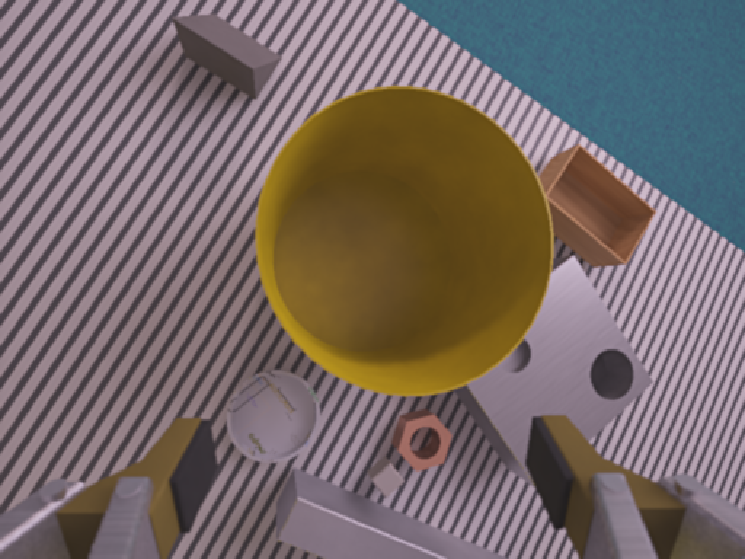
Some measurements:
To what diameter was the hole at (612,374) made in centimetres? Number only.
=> 4.0
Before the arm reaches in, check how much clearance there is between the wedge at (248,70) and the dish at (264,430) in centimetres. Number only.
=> 20.7
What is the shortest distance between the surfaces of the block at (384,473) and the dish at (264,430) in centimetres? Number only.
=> 5.3
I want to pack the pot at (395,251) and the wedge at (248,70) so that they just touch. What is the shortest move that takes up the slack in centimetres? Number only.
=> 7.5
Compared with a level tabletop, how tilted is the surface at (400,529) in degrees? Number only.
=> 90
